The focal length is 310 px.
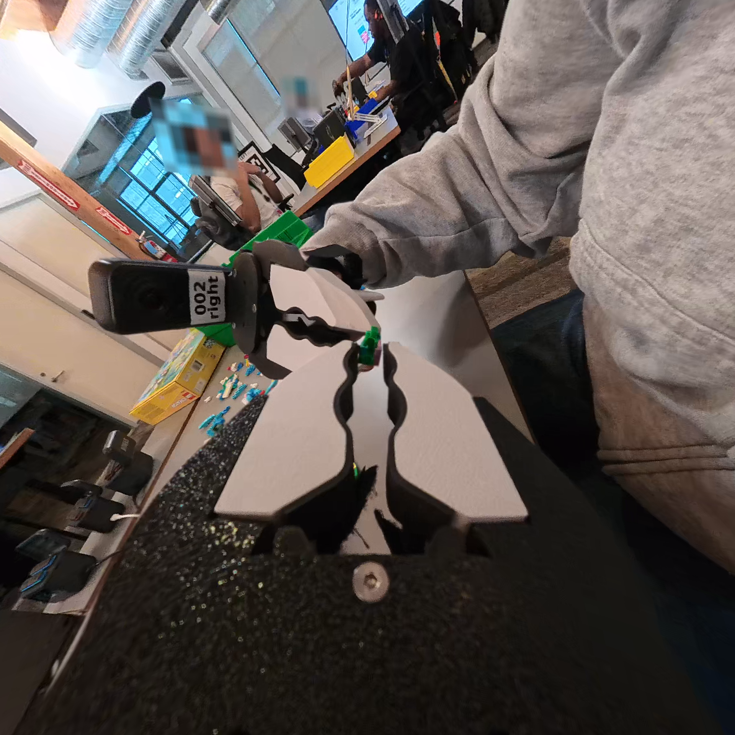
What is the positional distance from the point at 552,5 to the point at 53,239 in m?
5.551

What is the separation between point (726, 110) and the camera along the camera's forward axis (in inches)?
3.76

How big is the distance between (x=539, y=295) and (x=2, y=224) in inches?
212.40

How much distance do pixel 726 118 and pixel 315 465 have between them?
161 mm

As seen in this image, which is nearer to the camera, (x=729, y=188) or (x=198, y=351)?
(x=729, y=188)

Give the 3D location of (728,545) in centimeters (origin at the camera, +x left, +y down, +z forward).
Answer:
(-18.9, 9.3, 16.1)

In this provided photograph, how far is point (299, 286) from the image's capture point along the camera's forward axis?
6.95 inches

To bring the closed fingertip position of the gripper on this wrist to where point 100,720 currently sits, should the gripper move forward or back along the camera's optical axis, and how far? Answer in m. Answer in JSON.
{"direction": "back", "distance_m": 0.107}

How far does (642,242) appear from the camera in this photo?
13.1 cm

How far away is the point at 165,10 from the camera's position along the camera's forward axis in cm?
369.4

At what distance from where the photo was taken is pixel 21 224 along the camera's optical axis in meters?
3.579

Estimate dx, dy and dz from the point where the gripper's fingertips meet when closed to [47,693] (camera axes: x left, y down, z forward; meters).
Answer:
(0.414, 0.431, 0.255)

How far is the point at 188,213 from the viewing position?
4888 mm

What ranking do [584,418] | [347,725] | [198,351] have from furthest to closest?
[198,351], [584,418], [347,725]

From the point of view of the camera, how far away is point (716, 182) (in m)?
0.100

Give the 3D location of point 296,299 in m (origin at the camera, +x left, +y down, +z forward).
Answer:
(0.041, -0.039, 0.180)

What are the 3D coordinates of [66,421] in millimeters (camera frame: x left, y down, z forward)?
(3154, 568, 3235)

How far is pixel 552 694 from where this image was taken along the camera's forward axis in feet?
0.128

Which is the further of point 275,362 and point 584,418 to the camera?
point 584,418

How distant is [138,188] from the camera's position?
460.3 centimetres

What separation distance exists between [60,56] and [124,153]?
105.1cm

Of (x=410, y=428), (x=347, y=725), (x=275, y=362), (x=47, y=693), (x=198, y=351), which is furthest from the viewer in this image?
(x=198, y=351)

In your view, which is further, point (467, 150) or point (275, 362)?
point (467, 150)

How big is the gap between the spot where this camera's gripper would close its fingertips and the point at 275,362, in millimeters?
86

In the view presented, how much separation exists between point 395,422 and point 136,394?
15.585 feet

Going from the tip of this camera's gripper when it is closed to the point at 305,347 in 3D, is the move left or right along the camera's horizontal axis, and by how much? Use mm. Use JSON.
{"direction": "left", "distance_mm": 36}

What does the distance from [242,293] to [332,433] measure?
0.178 meters
